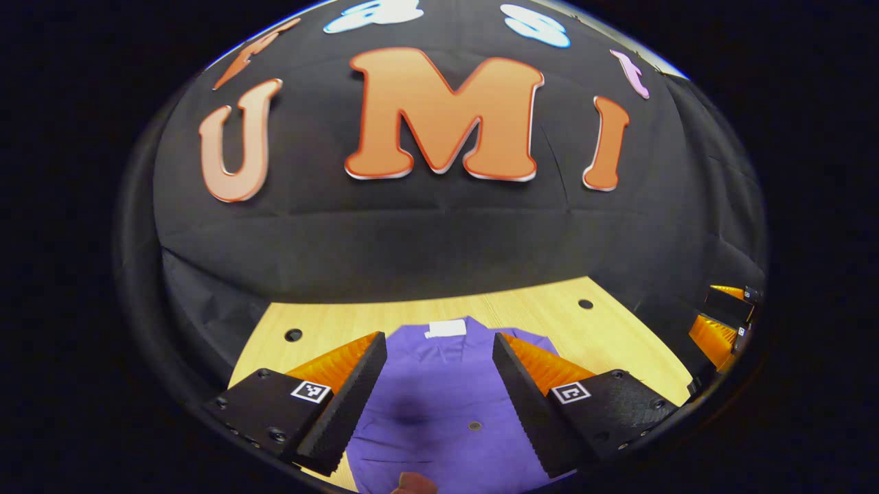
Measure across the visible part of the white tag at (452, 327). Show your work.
Real span ≈ 9.4 cm
Edge pixels: (429, 329), (466, 326)
Span in the image = √((466 - 429)² + (329 - 326)²) = 37 px
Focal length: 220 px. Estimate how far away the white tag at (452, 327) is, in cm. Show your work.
Distance from the camera = focal length · real span / span in the image = 220 · 9.4 / 37 = 55.9 cm
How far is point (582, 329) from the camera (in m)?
0.505
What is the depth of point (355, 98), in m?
0.281
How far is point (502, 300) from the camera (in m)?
0.653
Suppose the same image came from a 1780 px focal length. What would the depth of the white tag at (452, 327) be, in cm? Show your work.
Distance from the camera = focal length · real span / span in the image = 1780 · 9.4 / 37 = 452.2 cm
